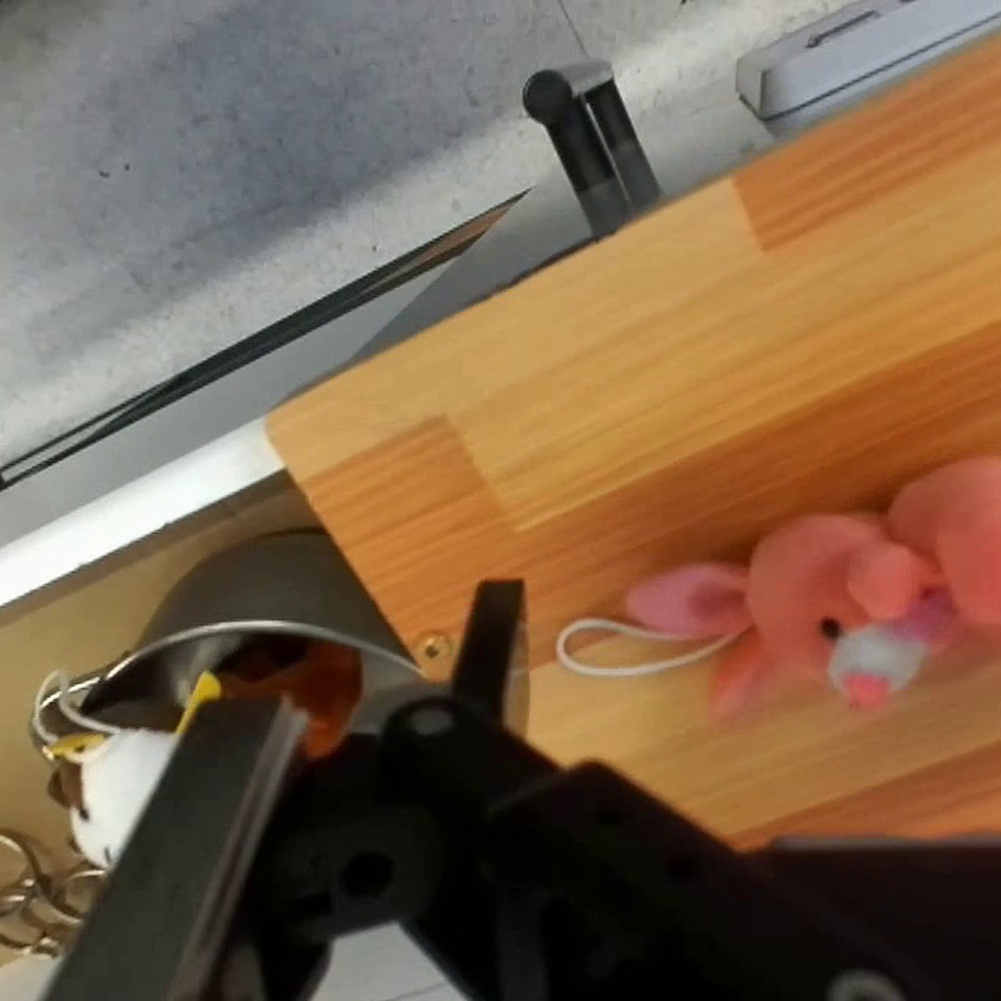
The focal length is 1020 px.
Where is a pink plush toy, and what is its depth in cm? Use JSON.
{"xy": [859, 592], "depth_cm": 18.0}
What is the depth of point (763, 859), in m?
0.09
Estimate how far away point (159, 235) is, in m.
0.78
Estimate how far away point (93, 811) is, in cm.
26.0
